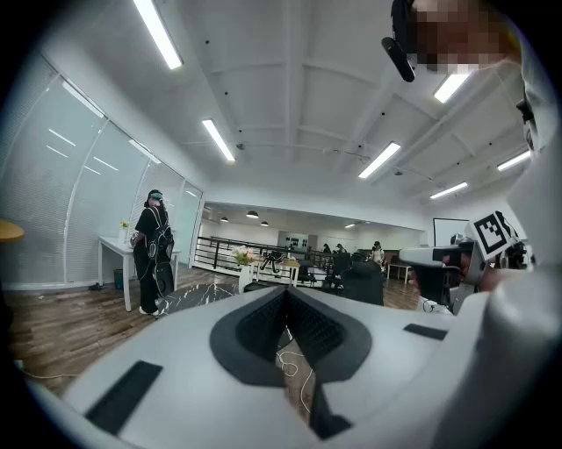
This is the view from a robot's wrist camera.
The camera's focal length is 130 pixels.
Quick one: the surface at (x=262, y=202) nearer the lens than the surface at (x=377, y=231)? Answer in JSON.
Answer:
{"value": true}
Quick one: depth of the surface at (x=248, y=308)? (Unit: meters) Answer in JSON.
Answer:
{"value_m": 0.07}
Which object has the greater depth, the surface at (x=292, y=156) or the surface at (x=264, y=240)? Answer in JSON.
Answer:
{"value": "surface at (x=264, y=240)"}
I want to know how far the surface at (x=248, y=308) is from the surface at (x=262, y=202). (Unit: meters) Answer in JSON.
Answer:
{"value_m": 3.85}
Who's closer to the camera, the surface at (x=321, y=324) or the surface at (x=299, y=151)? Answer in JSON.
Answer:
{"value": "surface at (x=321, y=324)"}
